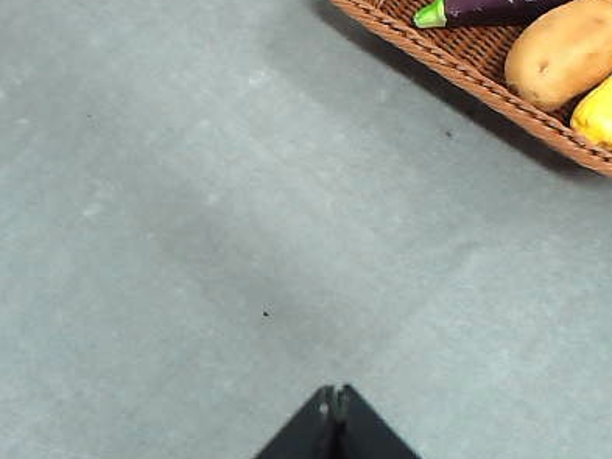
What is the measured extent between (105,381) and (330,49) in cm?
31.2

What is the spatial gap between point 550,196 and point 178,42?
335 mm

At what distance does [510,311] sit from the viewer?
46.1 centimetres

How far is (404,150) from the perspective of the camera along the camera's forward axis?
1.732ft

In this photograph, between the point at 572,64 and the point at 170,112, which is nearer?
the point at 572,64

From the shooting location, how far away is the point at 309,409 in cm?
11.5

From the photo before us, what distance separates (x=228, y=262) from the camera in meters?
0.515

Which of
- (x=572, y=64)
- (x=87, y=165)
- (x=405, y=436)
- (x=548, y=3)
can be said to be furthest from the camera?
(x=87, y=165)

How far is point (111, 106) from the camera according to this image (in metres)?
0.599

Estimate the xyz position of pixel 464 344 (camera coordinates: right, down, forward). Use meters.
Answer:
(0.104, 0.076, 0.457)

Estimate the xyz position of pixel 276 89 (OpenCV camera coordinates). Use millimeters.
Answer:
(-23, -112, 575)

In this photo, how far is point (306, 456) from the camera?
0.321ft

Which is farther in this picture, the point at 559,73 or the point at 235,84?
the point at 235,84

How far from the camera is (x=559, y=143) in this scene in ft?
1.458

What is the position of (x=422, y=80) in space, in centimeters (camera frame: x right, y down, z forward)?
(9.1, -11.6, 55.1)

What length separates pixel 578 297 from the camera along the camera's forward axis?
457mm

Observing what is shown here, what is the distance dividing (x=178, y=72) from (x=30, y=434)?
306 mm

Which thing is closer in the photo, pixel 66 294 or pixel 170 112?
pixel 66 294

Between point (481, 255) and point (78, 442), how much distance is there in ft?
0.985

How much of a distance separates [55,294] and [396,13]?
0.342 metres

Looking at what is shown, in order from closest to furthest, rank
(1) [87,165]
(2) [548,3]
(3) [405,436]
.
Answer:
(3) [405,436] → (2) [548,3] → (1) [87,165]

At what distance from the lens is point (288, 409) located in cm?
45.9

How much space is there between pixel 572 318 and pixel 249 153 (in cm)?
26.6
